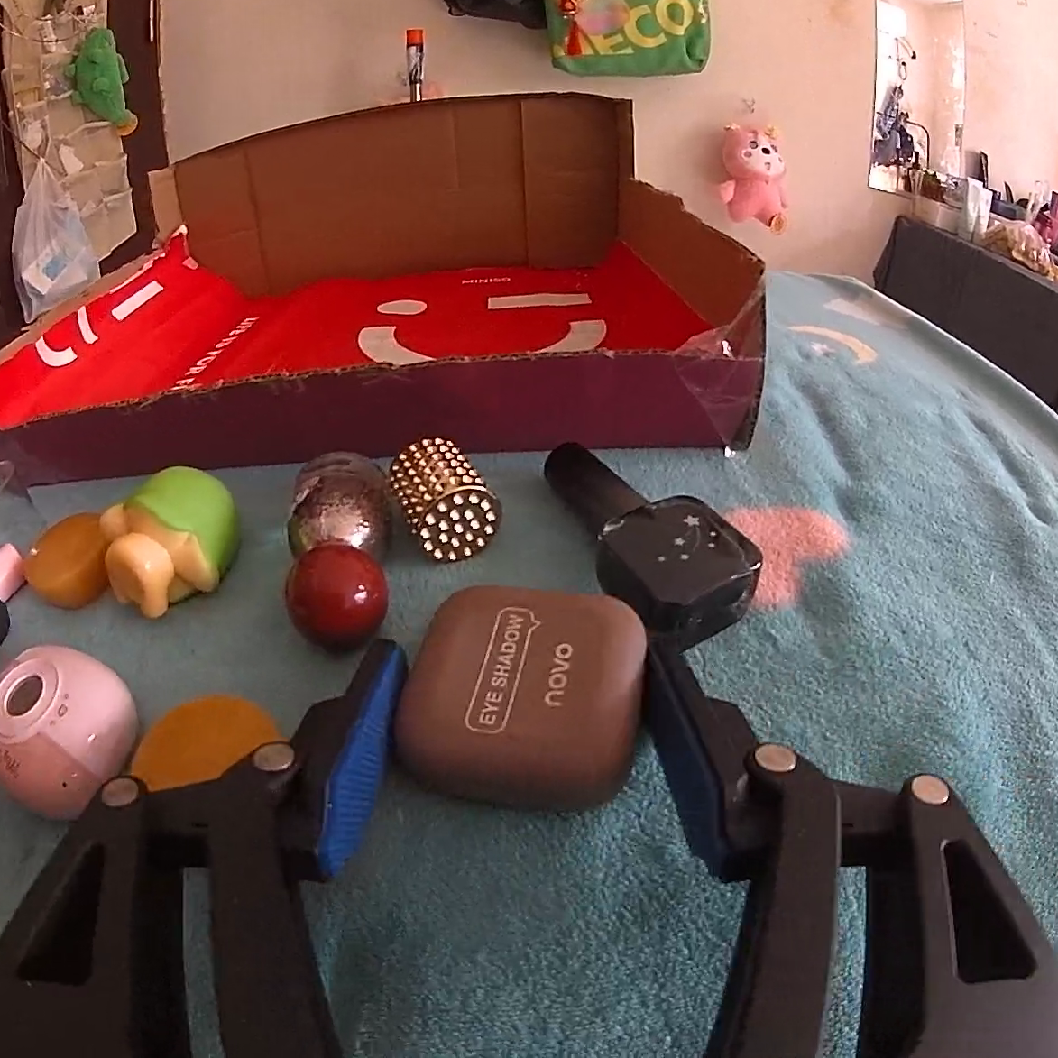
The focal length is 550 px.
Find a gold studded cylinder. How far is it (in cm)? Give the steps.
Position in the image: (453, 514)
Endpoints: (411, 443), (476, 552)
Size in pixels = √((476 − 411)² + (552 − 443)²) = 127 px
Actual size ≈ 3.7 cm
Depth = focal length × actual size / size in pixels = 550 × 3.7 / 127 = 16.0 cm
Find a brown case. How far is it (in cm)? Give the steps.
Position in the image: (522, 694)
Endpoints: (405, 687), (640, 708)
Size in pixels = √((640 − 405)² + (708 − 687)²) = 236 px
Actual size ≈ 4.7 cm
Depth = focal length × actual size / size in pixels = 550 × 4.7 / 236 = 11.0 cm
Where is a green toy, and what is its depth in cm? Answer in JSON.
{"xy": [171, 538], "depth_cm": 13.2}
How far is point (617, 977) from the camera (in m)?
0.070
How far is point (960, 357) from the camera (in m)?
0.284
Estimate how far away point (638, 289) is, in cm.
30.5
